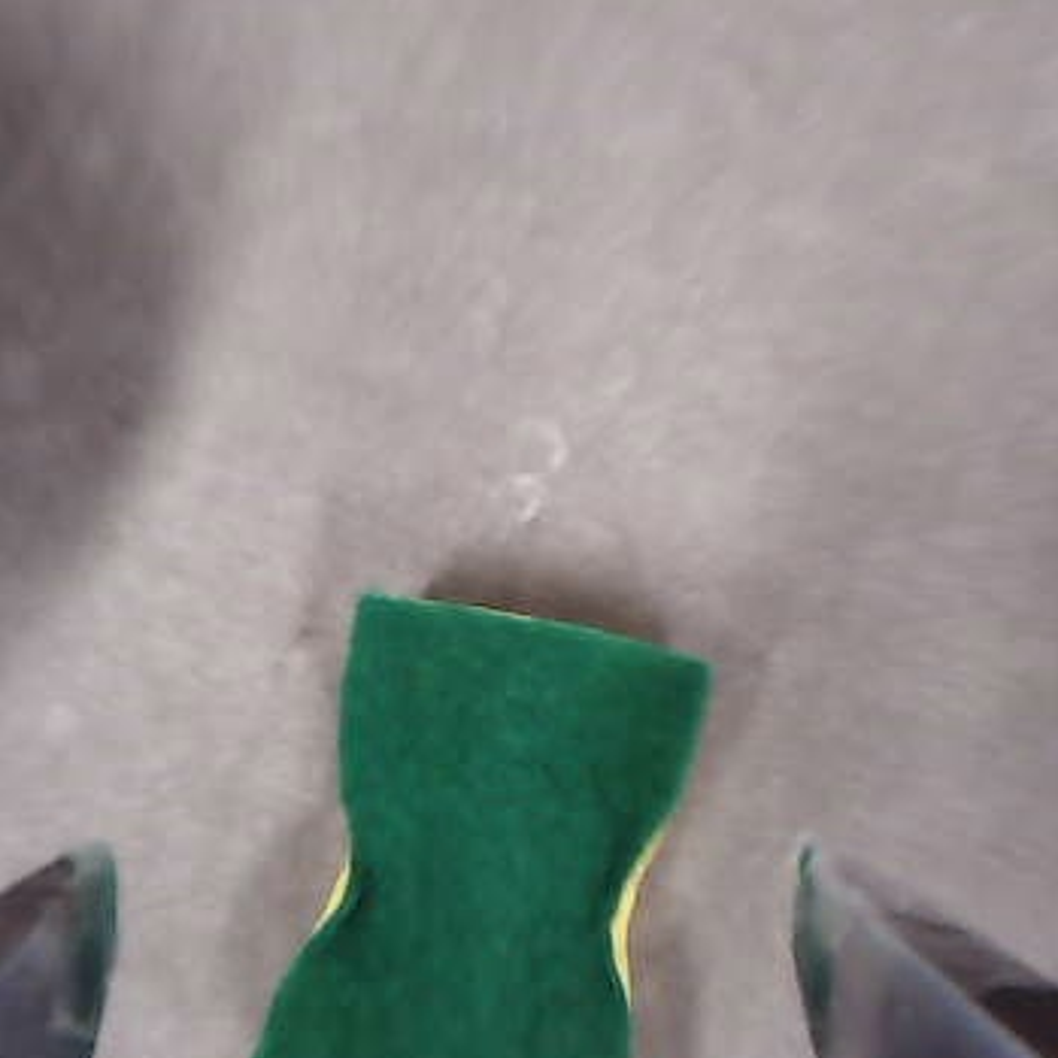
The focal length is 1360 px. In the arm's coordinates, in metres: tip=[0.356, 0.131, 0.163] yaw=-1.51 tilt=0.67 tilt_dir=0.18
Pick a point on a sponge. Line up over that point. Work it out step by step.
Sponge: at (444, 1044)
Going straight down, the gripper lands at: (508, 946)
Error right in the image: about -0.011 m
Error up in the image: about -0.016 m
Image right, in the arm's axes = (cos(yaw), sin(yaw)) = (cos(-1.51), sin(-1.51)) = (0.061, -0.998)
Image up, in the arm's axes = (-sin(yaw), cos(yaw)) = (0.998, 0.061)
Move = error right * image right + error up * image up = -0.011 * (0.061, -0.998) + (-0.016) * (0.998, 0.061) = (-0.017, 0.010) m
Target = tip + move = (0.356, 0.131) + (-0.017, 0.010) = (0.339, 0.141) m
Length of the move = sqrt((-0.017)^2 + 0.010^2) = 0.01972 m
Lined up to begin with (within 0.02 m)? 0.01972 < 0.02, so yes
